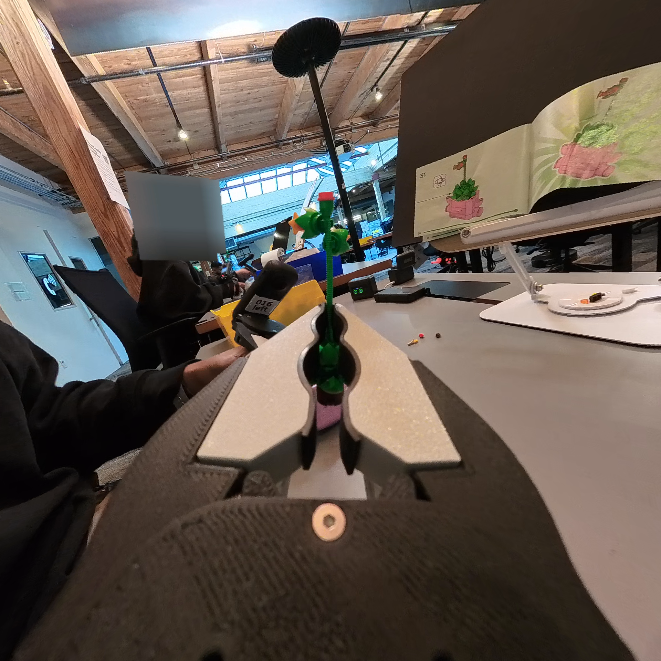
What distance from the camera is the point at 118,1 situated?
5.596ft

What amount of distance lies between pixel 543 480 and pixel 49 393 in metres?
0.543

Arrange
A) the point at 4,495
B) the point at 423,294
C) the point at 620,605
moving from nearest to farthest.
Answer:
1. the point at 620,605
2. the point at 4,495
3. the point at 423,294

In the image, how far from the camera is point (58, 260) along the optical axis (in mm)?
4268

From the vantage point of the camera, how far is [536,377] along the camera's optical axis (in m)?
0.270

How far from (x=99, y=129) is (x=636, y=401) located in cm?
601.7

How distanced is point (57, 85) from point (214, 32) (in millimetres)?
1050

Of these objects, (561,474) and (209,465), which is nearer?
(209,465)

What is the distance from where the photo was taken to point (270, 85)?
426.7cm

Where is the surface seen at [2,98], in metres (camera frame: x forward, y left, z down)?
(3.078, 3.639, -2.577)

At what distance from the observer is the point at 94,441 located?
0.364 metres

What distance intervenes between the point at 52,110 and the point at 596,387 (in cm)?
255.1

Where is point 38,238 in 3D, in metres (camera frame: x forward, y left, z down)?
(4.028, 4.247, -1.337)

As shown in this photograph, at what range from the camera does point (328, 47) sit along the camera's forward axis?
1571 millimetres

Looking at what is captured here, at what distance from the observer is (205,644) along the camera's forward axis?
0.038 metres

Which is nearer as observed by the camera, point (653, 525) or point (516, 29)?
point (653, 525)

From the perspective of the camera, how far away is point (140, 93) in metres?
3.628
